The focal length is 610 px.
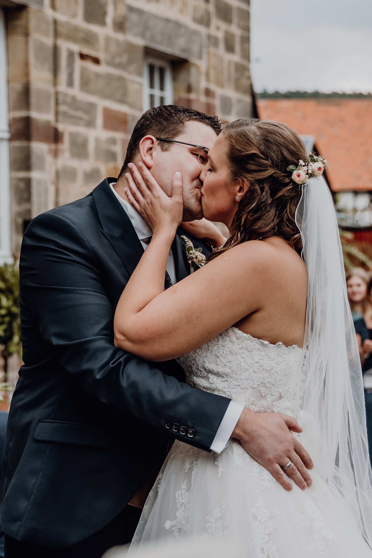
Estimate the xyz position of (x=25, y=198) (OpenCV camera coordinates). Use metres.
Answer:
(-1.45, -0.72, 5.46)

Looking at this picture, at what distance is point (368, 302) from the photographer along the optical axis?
676 centimetres

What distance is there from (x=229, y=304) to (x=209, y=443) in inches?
17.1

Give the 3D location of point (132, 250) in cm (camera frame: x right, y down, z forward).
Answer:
(-19, -10, 216)

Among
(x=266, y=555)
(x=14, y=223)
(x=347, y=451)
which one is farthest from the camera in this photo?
(x=14, y=223)

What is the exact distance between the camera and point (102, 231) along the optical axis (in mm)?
2126

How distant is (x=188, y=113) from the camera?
2.51 metres

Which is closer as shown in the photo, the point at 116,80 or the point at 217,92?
the point at 116,80

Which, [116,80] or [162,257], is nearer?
[162,257]

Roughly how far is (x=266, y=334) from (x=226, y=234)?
5.65ft

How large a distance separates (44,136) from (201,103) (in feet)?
8.23

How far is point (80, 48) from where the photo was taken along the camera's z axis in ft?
19.1

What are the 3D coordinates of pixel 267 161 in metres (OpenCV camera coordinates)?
(0.28, -0.41, 2.09)

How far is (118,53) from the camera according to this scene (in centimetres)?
624

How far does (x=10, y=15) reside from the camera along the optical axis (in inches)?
212

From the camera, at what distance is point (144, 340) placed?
6.07 feet

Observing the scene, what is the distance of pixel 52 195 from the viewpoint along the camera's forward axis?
18.4 feet

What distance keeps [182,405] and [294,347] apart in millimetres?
493

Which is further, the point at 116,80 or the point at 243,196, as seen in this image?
the point at 116,80

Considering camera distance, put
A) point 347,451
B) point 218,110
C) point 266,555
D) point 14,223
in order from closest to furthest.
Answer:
point 266,555, point 347,451, point 14,223, point 218,110

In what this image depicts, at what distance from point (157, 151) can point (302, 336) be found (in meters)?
0.94

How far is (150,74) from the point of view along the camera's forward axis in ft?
23.5

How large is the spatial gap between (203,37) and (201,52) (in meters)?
0.18
